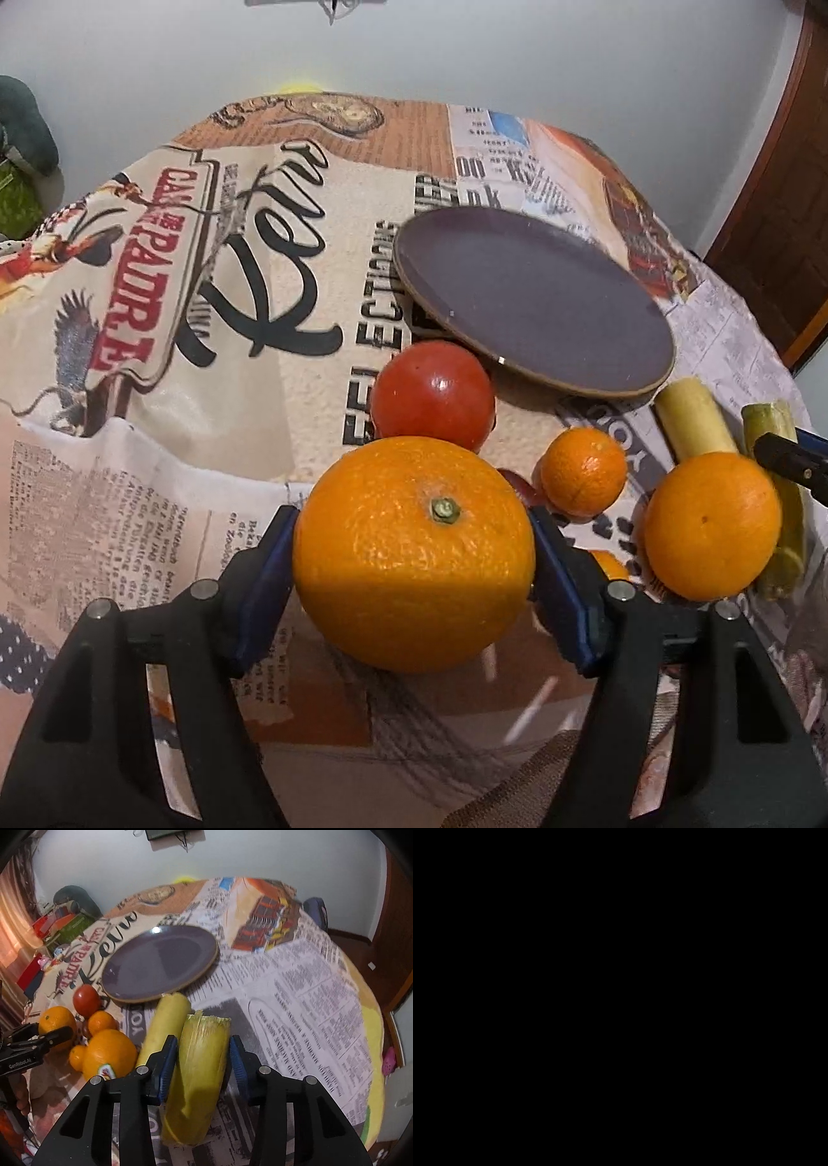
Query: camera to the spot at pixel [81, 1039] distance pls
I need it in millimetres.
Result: 178 mm.
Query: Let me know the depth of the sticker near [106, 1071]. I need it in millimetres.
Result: 97 mm.
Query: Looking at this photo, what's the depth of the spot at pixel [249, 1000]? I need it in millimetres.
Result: 179 mm.
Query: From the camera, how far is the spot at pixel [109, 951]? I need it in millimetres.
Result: 314 mm.
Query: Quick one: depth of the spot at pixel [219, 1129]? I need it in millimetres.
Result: 103 mm.
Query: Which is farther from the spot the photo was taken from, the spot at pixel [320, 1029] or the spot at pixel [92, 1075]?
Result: The spot at pixel [320, 1029].
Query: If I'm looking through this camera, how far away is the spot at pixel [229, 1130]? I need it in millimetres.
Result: 101 mm.
